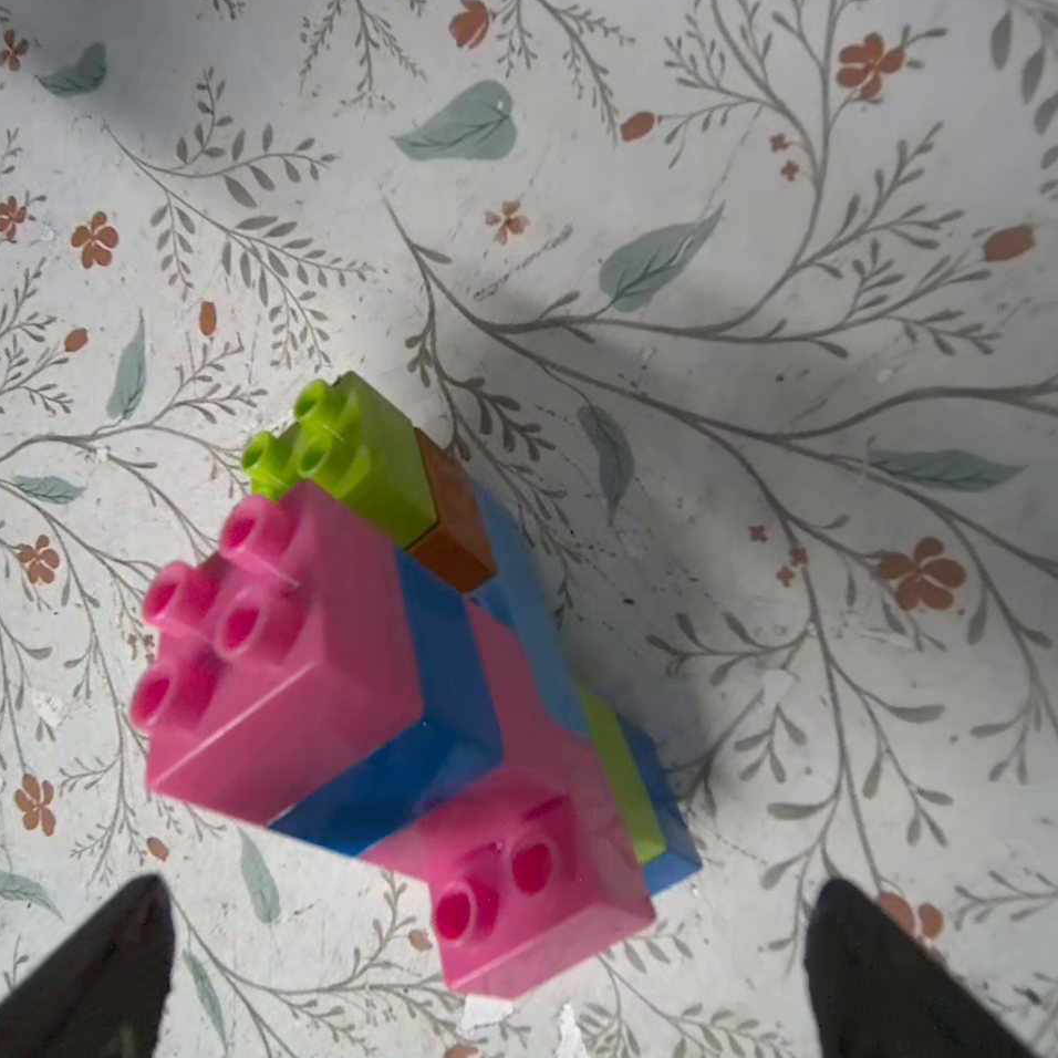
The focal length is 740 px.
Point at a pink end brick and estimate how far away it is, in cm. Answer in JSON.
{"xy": [279, 686], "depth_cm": 8.8}
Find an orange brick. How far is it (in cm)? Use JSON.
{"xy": [449, 548], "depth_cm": 14.7}
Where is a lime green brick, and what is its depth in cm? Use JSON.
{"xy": [345, 442], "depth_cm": 14.1}
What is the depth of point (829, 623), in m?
0.17
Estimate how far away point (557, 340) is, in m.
0.19
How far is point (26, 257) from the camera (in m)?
0.24
